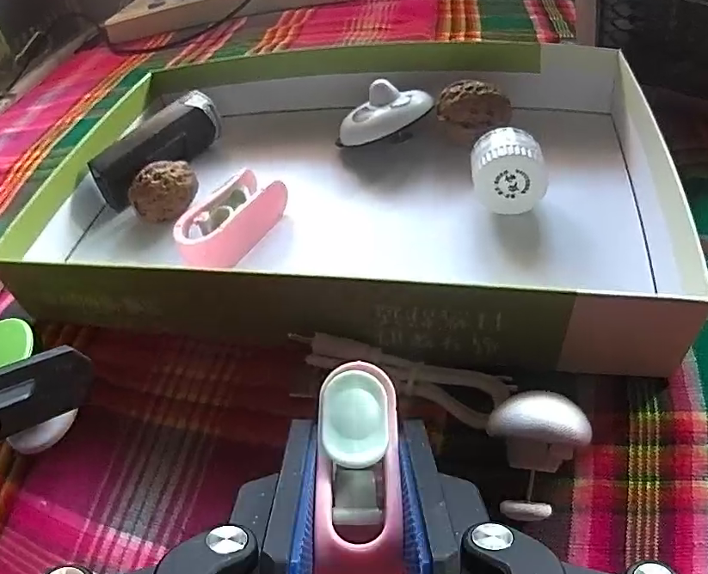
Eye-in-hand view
Q1. What is the true 3D distance from point column 653, row 430 to point column 101, row 156?
A: 149 mm B: 238 mm C: 93 mm
A1. B: 238 mm

Q2. What is the true 3D distance from point column 27, row 298 to point column 288, row 235?
A: 108 mm B: 62 mm
A2. A: 108 mm

Q3. What is the true 3D distance from point column 187, row 136 to point column 194, row 308?
A: 67 mm B: 113 mm
A3. B: 113 mm

Q4. Estimate the camera's range to point column 27, row 298.
A: 299 mm B: 110 mm C: 181 mm D: 495 mm
A4. C: 181 mm

